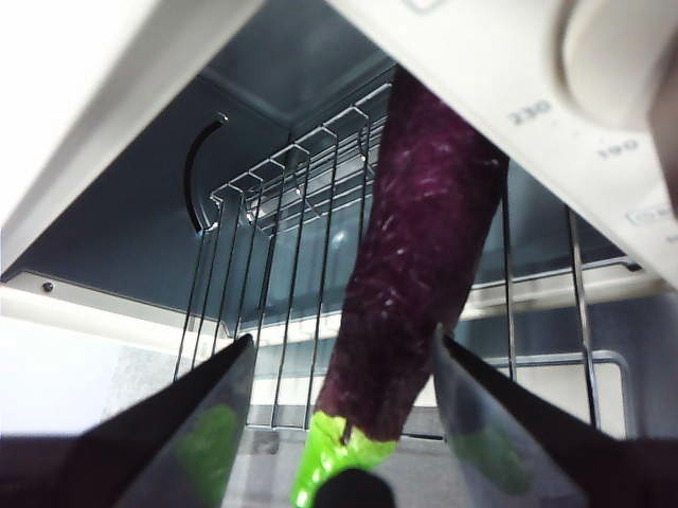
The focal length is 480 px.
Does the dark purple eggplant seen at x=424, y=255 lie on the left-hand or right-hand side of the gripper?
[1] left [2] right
2
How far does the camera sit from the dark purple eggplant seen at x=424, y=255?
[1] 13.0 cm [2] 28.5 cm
1
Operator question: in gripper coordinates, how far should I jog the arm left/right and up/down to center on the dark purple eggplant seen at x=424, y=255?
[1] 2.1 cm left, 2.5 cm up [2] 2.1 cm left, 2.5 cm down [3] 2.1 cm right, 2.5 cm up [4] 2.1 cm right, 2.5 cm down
3
